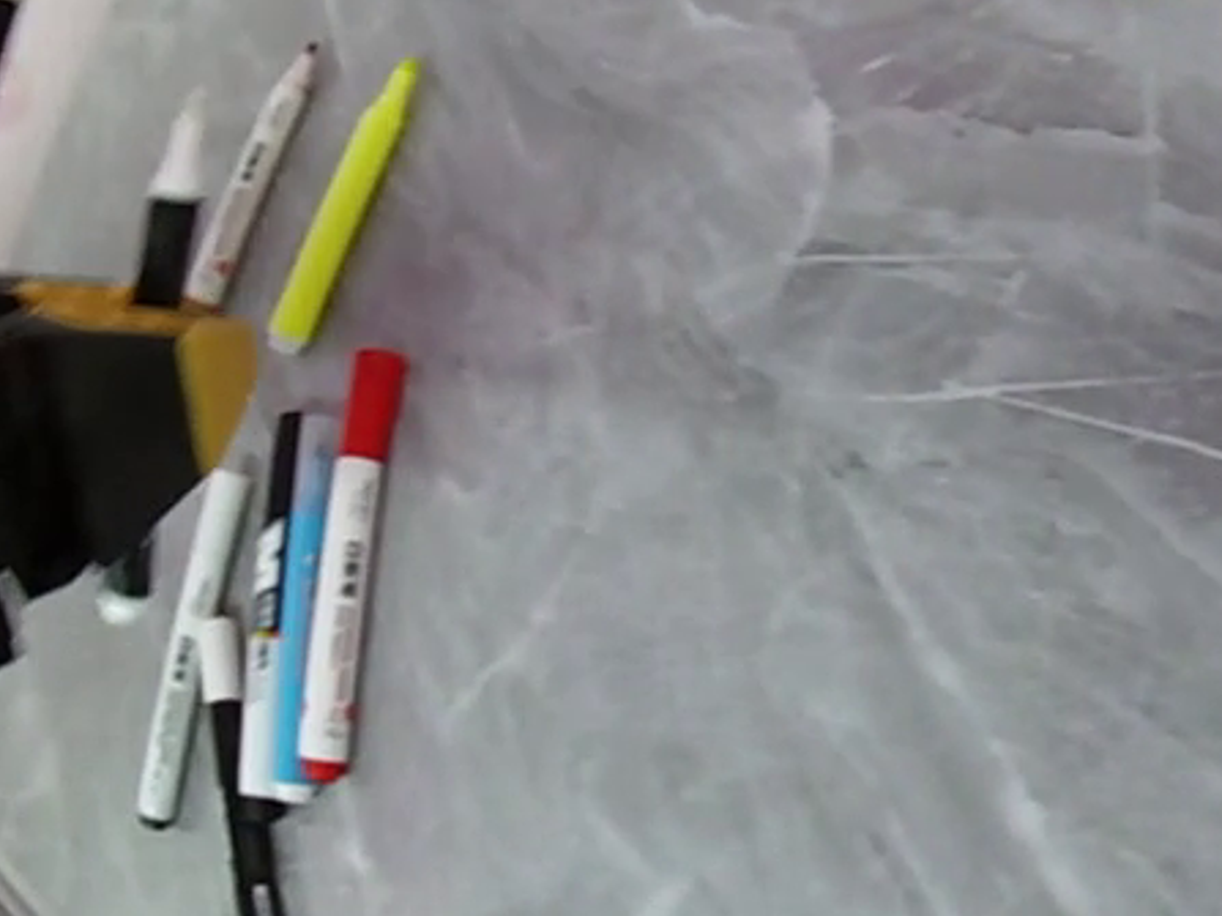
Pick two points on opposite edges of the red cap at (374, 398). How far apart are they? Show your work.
Actual span: about 3.6 cm
Edges: (365, 457), (382, 351)
Apparent span = sqrt((382 - 365)^2 + (457 - 351)^2) = 107 px
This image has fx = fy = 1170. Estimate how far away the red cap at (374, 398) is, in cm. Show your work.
Depth = focal length * actual span / apparent span = 1170 * 3.6 / 107 = 39.4 cm
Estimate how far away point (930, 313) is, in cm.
29.5
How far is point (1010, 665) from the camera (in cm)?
26.3
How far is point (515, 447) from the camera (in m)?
0.354
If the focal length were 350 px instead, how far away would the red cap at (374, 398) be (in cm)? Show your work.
Depth = focal length * actual span / apparent span = 350 * 3.6 / 107 = 11.8 cm
